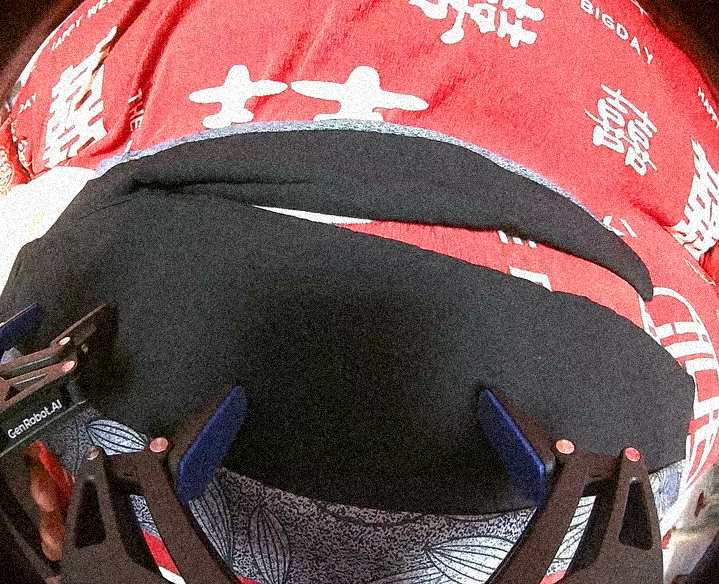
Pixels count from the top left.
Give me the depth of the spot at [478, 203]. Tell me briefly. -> I'd estimate 6.8 inches.
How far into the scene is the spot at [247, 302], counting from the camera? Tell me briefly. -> 4.9 inches or so.
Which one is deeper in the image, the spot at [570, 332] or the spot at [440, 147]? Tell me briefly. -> Farther: the spot at [440, 147]
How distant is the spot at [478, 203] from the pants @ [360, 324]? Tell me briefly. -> Roughly 4.8 inches in a straight line.
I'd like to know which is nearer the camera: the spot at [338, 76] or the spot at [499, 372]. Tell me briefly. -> I'd say the spot at [499, 372].
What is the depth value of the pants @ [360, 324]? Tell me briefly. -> Roughly 4.8 inches from the viewpoint.
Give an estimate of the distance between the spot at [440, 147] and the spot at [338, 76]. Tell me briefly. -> 7.4 inches
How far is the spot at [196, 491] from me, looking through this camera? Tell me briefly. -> I'd estimate 2.4 inches.
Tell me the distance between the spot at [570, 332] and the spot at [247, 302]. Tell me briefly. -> It's about 6.9 inches.
